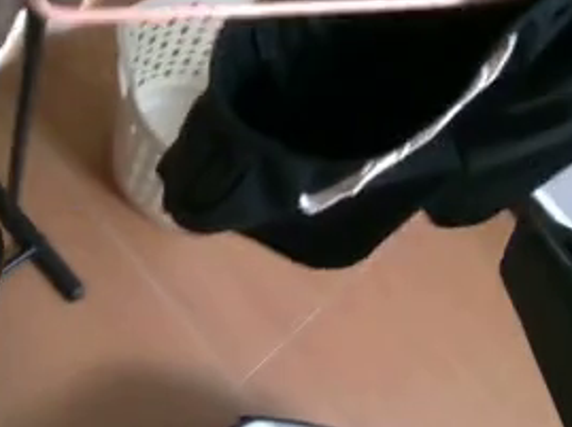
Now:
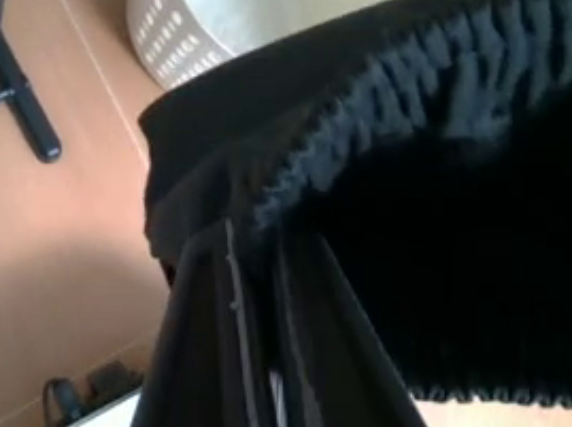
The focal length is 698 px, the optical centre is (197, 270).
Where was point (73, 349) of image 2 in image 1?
out of view
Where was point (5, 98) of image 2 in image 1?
[29, 256]
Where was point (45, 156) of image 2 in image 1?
[70, 296]
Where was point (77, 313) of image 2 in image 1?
[125, 423]
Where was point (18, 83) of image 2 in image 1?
[37, 242]
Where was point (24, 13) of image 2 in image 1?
[32, 186]
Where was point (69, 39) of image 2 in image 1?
[71, 198]
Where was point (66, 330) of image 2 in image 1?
out of view
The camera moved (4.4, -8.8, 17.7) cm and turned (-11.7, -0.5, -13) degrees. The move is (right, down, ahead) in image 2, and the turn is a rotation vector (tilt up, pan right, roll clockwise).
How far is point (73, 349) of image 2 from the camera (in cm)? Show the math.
Match in image 1: out of view, so can't triangulate
Depth ≈ 114.4 cm
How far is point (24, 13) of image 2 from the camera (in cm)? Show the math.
Match in image 1: (32, 186)
Lens distortion: small
Corrected for the turn = (32, 186) rotated by (11.7, 0.5, 13) degrees = (71, 0)
Disparity in x = 71 - 24 = 47 px
Pixels from centre = 71 - 197 = -126 px
Depth = (focal length * move right - pixels from centre * move ahead) / disparity = (698 * 4.4 - (-126) * 17.7) / 47 = (3071.2 - (-2230.2)) / 47 = 5301.4 / 47 = 112.8 cm
